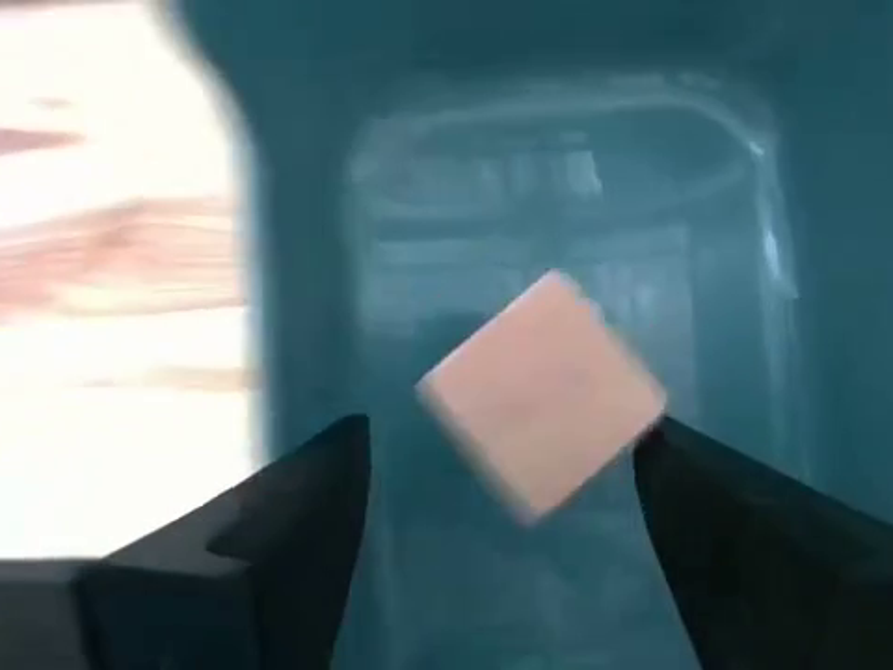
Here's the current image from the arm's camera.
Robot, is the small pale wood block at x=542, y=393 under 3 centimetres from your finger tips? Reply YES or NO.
YES
